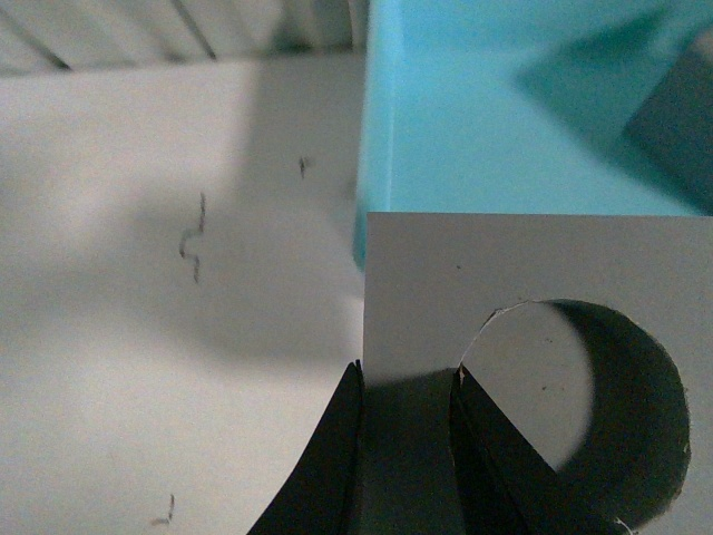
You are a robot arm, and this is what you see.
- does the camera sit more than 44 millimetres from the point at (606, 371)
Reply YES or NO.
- YES
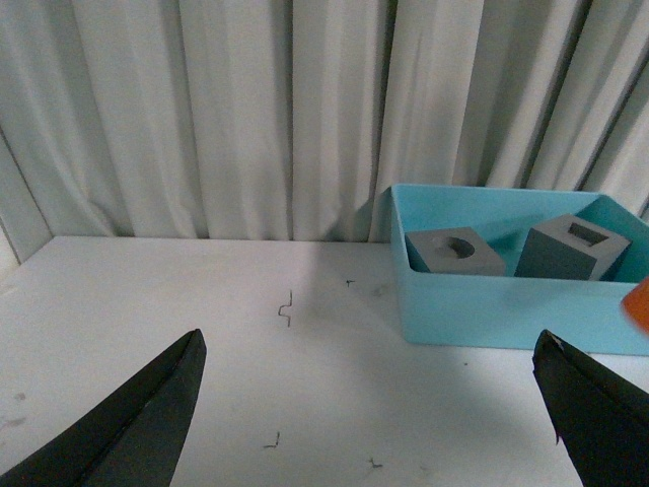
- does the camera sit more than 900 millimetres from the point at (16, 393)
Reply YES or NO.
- NO
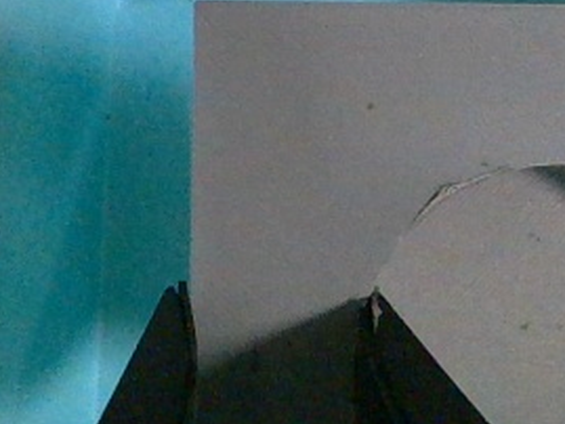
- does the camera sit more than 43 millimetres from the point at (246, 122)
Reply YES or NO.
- YES
